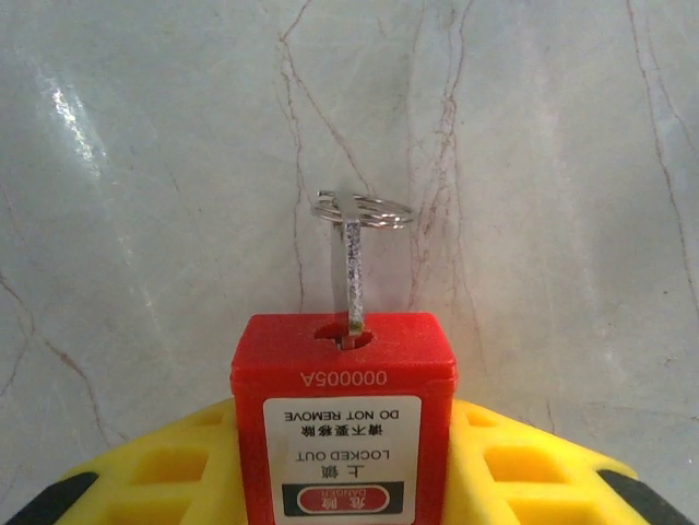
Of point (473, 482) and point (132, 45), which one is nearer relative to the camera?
point (473, 482)

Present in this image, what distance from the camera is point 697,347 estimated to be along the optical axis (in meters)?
0.097

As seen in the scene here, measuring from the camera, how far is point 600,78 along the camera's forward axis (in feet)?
0.290

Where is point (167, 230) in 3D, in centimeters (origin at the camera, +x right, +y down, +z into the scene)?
(-4.0, -0.8, 9.6)

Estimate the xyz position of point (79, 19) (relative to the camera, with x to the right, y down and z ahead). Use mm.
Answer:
(-56, -52, 90)

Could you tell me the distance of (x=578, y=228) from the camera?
3.67 inches

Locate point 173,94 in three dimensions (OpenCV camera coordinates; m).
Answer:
(-0.037, -0.036, 0.092)

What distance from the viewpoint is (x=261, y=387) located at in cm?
7.0

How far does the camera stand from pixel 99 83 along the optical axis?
0.301 ft

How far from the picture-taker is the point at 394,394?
0.231 feet

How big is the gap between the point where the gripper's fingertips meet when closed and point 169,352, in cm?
4.5

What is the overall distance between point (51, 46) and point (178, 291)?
0.059 m

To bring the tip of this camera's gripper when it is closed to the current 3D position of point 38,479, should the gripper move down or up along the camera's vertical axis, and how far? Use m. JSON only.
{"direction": "down", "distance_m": 0.019}

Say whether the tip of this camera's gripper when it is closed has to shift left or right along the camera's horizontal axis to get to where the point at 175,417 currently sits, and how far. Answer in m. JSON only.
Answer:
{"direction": "left", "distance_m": 0.042}

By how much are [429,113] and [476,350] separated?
0.176 ft

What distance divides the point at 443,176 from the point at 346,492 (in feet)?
0.214

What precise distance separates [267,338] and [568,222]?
0.069 metres

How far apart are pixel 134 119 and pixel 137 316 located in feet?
0.146

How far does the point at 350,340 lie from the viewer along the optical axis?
0.243 ft

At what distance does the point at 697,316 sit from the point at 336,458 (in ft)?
0.284

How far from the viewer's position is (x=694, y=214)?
92 mm

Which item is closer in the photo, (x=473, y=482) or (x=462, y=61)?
(x=473, y=482)

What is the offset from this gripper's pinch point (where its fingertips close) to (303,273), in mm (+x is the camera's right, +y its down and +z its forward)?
(-10, -33, 4)

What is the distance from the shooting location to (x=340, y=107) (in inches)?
3.58
